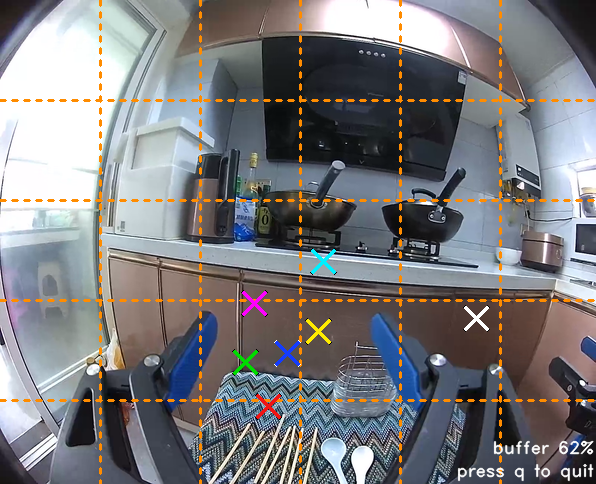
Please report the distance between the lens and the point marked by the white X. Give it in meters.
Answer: The point marked by the white X has a depth from the camera of 0.496 meters.
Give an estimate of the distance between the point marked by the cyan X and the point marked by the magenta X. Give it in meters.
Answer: The estimated distance from the point marked by the magenta X to the point marked by the cyan X is 0.199 meters.
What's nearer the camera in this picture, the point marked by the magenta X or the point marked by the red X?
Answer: For the point marked by the magenta X versus the point marked by the red X, closer to the camera is the point marked by the red X.
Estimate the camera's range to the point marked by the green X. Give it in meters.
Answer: The z-distance from the camera to the point marked by the green X is 0.579 meters.
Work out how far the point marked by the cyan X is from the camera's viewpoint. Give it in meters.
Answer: The point marked by the cyan X has a depth from the camera of 0.518 meters.
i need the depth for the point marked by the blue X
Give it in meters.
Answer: The point marked by the blue X sits 0.562 meters from the camera.
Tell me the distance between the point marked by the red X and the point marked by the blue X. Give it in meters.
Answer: Between the point marked by the red X and the point marked by the blue X, the distance is 0.159 meters.
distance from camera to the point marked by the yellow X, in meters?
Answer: The point marked by the yellow X has a depth from the camera of 0.545 meters.
